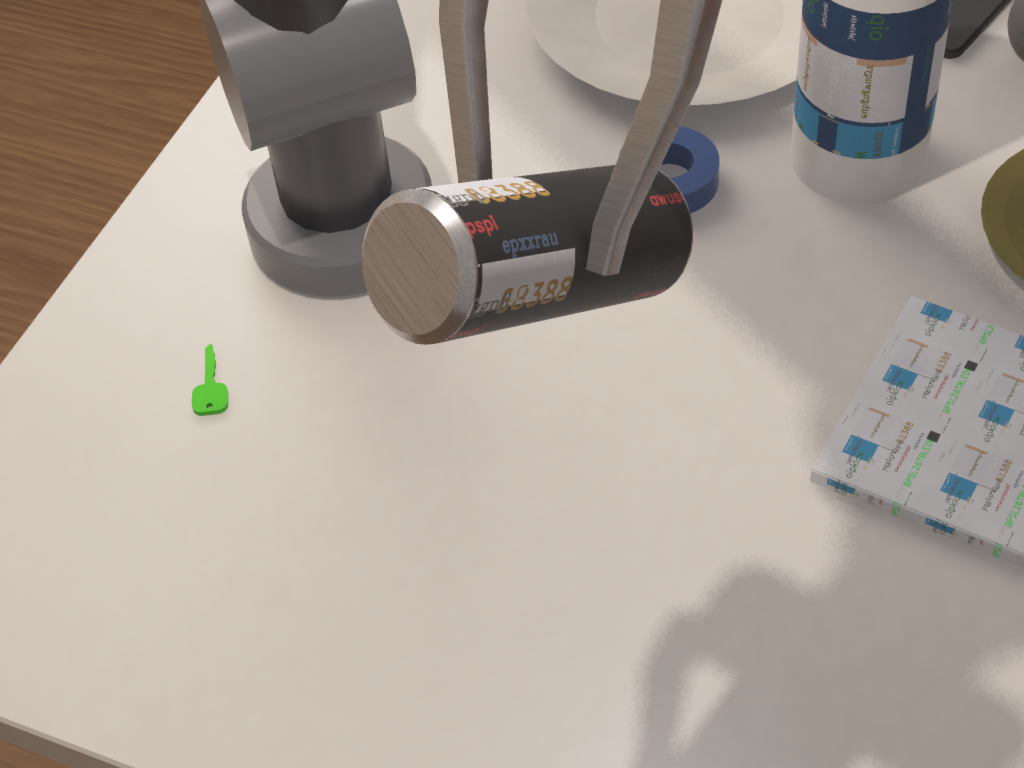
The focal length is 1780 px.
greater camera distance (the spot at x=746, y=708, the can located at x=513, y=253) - The spot at x=746, y=708
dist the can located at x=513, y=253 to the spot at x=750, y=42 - 69 cm
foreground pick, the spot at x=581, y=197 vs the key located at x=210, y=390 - The spot at x=581, y=197
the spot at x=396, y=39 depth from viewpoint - 101 cm
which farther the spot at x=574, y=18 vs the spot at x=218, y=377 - The spot at x=574, y=18
